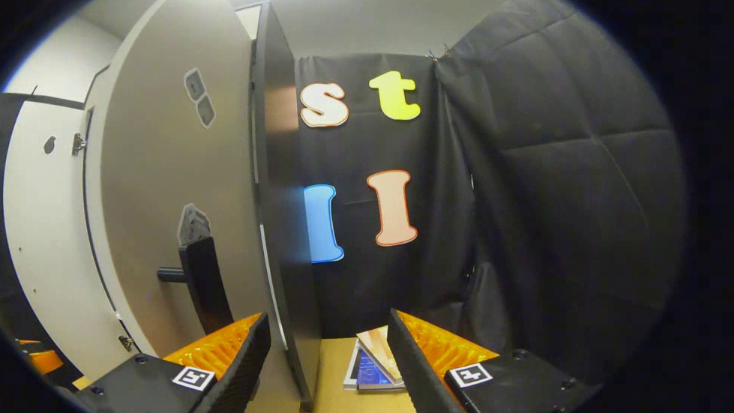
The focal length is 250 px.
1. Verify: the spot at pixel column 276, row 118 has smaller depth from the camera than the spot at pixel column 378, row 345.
Yes.
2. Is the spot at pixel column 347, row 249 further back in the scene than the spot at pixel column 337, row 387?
Yes.
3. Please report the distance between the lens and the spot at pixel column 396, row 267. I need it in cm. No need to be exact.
87
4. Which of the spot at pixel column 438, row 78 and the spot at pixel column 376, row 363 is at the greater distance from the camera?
spot at pixel column 438, row 78
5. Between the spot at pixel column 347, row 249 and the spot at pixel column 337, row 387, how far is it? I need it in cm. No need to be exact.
53
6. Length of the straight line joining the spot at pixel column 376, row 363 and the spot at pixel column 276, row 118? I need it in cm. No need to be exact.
72
